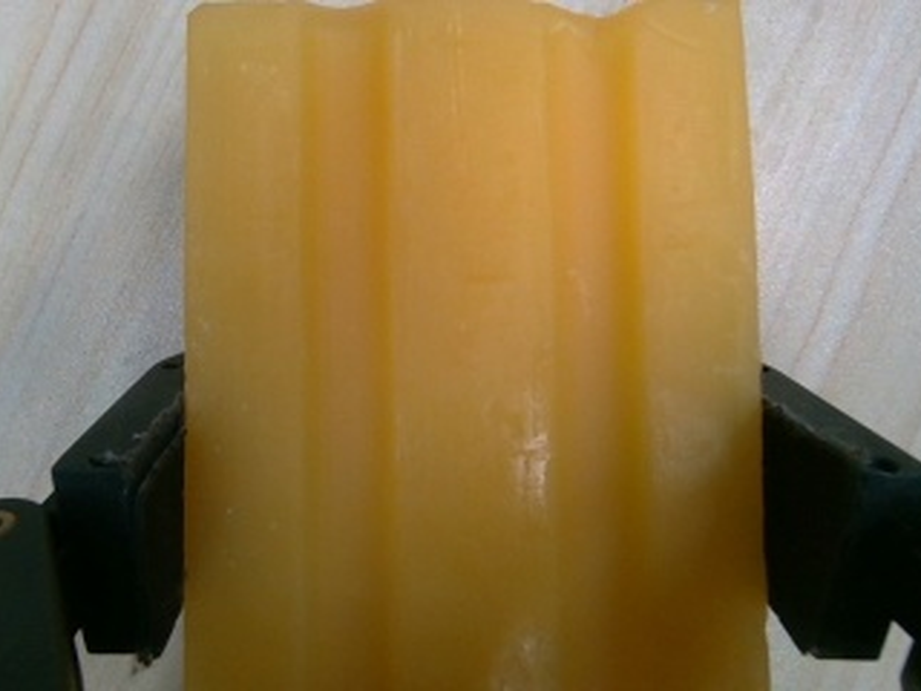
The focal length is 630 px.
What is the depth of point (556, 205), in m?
0.07
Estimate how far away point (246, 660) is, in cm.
7.0
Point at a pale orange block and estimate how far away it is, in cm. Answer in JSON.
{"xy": [473, 355], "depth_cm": 7.1}
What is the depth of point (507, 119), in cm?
7.2
